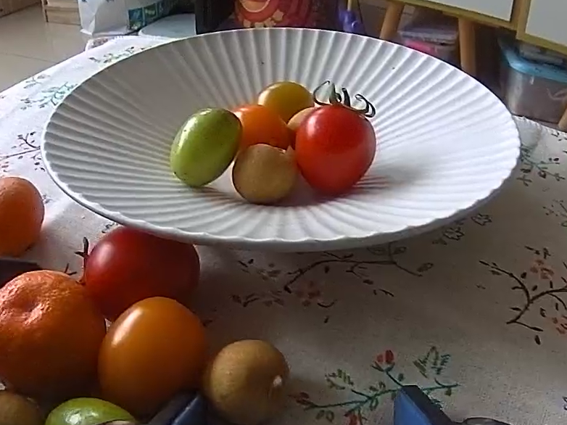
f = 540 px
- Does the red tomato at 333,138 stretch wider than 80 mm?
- nope
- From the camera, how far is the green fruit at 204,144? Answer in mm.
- 207 mm
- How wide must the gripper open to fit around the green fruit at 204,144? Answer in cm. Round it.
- 3 cm
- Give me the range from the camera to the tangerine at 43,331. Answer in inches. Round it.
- 6 in
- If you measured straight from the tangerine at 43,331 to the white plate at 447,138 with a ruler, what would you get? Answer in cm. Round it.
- 18 cm
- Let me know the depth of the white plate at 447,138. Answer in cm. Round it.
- 23 cm
